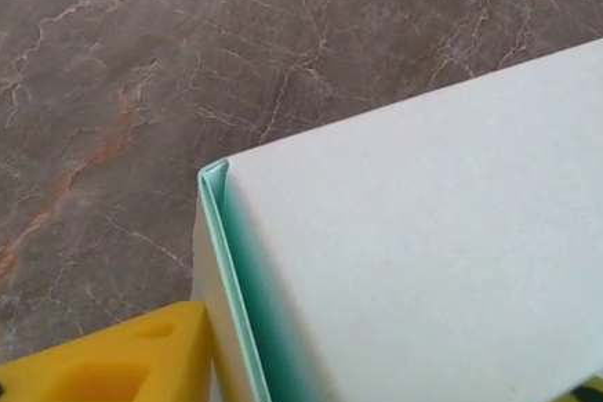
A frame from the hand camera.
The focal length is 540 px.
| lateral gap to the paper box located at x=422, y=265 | 0.02 m to the right |
